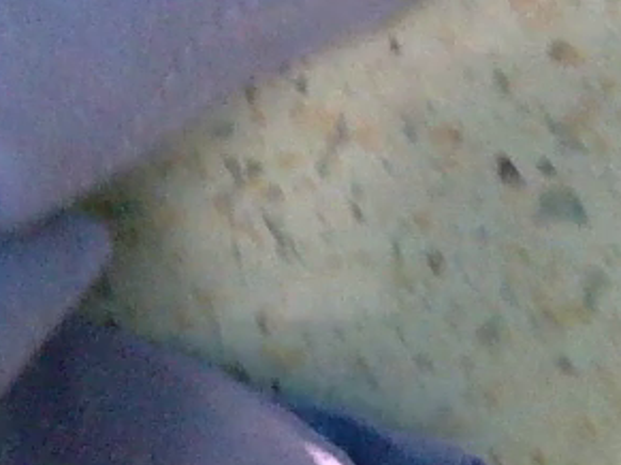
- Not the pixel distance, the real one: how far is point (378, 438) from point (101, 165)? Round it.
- 4 centimetres
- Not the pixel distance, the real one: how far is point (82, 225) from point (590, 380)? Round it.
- 6 centimetres
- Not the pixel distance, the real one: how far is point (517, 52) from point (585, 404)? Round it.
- 4 centimetres
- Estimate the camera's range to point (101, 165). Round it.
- 8 centimetres
